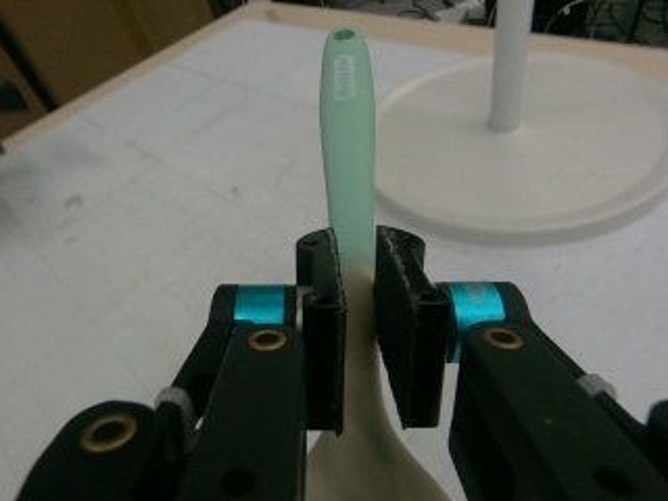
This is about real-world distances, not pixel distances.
1. Give me the direct distance from the point at (142, 55) to the point at (42, 113).
~17.6 inches
2. The point at (581, 428) is how far from the camera?
~2.0 inches
3. Please report the distance between the lens and the point at (207, 234).
~12.5 inches
4. How far back from the lens is the point at (142, 55)?
~69.8 inches
5. distance from camera to the point at (566, 211)?
~10.0 inches
6. distance camera the point at (42, 113)
~65.7 inches
